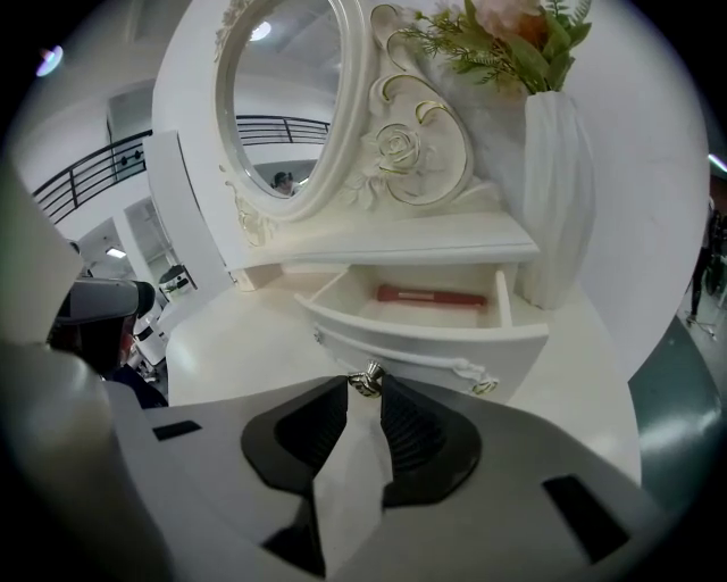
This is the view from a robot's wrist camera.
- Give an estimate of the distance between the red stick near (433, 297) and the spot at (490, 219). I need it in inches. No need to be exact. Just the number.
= 4
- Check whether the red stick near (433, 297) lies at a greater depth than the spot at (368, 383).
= Yep.
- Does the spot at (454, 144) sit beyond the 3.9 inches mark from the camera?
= Yep.
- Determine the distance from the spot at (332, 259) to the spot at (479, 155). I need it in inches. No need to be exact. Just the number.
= 9
